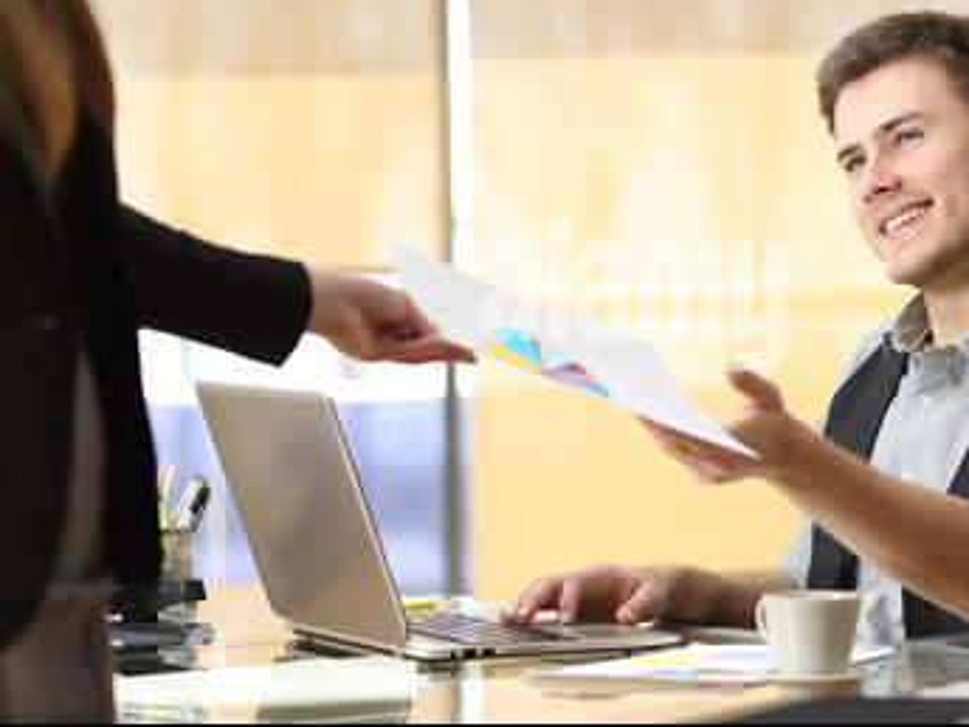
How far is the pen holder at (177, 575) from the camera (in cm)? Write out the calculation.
Edge pixels: (174, 527), (182, 622)
Actual span across the line of sight: about 9.4 cm
Span in the image = sqrt((182 - 174)^2 + (622 - 527)^2) = 95 px
Focal length: about 3980 px
Distance = focal length * actual span / span in the image = 3980 * 9.4 / 95 = 393.8 cm
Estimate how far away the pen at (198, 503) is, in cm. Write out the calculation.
Edge pixels: (204, 475), (190, 532)
Actual span across the line of sight: about 5.7 cm
Span in the image = sqrt((204 - 190)^2 + (532 - 475)^2) = 59 px
Distance = focal length * actual span / span in the image = 3980 * 5.7 / 59 = 384.5 cm
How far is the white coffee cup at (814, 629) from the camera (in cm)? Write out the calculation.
Edge pixels: (754, 619), (859, 619)
Actual span across the line of sight: about 8.3 cm
Span in the image = 859 - 754 = 105 px
Distance = focal length * actual span / span in the image = 3980 * 8.3 / 105 = 314.6 cm
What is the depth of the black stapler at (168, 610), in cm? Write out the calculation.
Edge pixels: (110, 629), (214, 630)
Actual span across the line of sight: about 9.7 cm
Span in the image = sqrt((214 - 110)^2 + (630 - 629)^2) = 104 px
Distance = focal length * actual span / span in the image = 3980 * 9.7 / 104 = 371.2 cm
